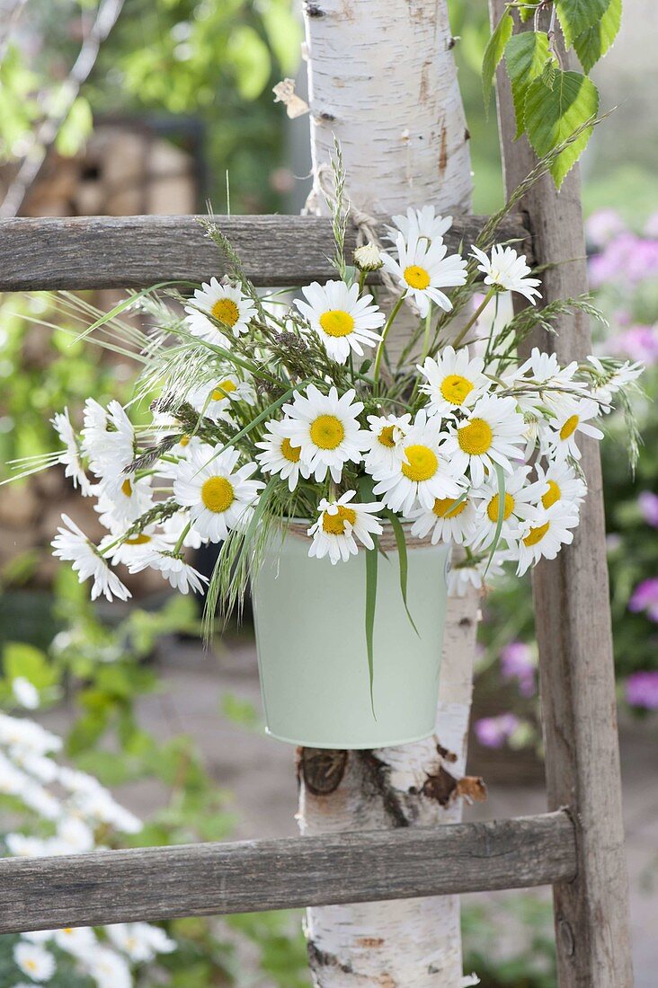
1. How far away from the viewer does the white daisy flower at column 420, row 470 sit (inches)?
39.5 in
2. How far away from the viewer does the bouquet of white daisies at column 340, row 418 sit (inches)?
39.6 in
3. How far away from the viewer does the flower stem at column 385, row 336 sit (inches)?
40.9 in
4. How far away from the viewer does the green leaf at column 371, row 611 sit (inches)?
41.2 in
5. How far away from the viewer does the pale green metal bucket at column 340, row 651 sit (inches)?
42.9 in
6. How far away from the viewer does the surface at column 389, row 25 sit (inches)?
44.8 in
